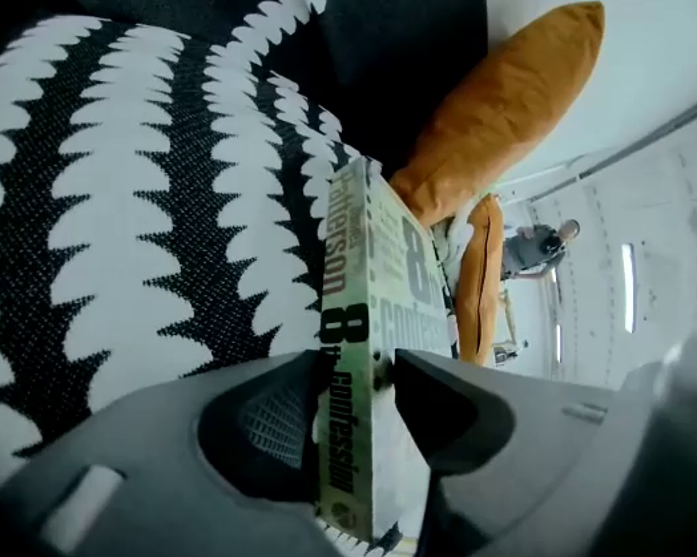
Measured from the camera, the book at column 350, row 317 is 104 millimetres away.
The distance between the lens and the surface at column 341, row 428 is 92 millimetres.
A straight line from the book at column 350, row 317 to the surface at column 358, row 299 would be 10 millimetres long.
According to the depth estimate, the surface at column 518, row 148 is 180 millimetres from the camera.
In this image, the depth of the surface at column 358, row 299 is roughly 103 millimetres.
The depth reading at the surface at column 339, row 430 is 92 millimetres.
